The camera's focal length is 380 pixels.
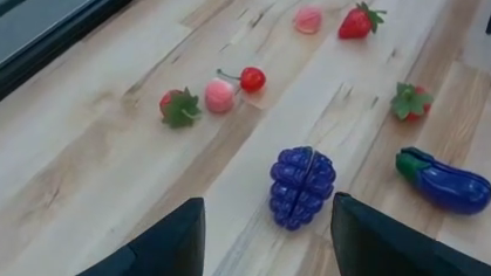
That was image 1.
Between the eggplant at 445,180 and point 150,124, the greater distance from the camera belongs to point 150,124.
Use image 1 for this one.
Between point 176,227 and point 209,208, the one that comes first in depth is point 176,227.
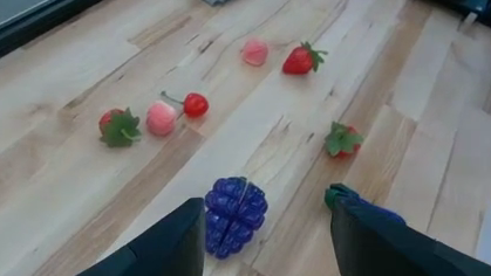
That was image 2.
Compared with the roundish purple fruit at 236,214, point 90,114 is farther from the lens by 0.077m.
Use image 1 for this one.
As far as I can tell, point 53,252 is 0.281m from the camera.
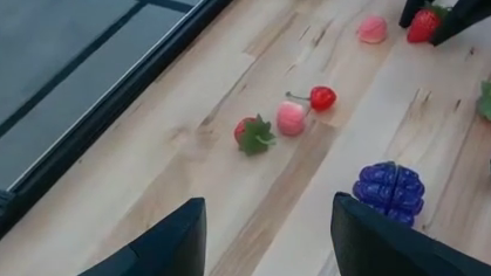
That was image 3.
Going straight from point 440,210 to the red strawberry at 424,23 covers 0.204m.
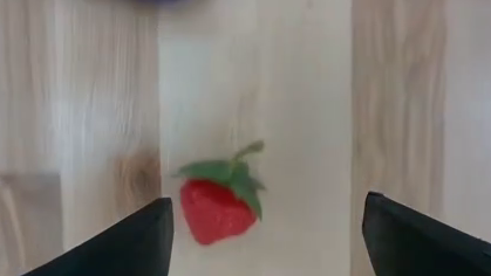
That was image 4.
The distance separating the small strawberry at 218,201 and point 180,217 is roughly 0.035m.
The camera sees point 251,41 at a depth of 0.171m.
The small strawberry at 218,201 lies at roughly 0.142m from the camera.
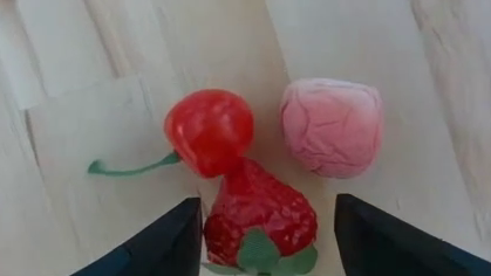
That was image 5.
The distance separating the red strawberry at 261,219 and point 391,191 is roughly 0.051m.
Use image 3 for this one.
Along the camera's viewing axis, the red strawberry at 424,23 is 0.401m out.
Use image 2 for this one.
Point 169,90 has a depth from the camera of 0.401m.
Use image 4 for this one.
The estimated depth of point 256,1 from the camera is 0.171m.
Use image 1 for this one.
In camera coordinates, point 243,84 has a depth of 0.375m.
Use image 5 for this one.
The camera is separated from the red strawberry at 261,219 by 0.097m.
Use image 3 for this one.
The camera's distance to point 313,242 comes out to 0.302m.
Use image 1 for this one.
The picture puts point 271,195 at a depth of 0.294m.
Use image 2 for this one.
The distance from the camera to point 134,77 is 0.402m.
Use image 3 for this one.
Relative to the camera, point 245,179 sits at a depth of 0.348m.
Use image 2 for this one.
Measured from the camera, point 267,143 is 0.384m away.
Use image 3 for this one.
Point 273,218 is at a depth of 0.320m.
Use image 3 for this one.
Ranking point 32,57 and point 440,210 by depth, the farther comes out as point 32,57.
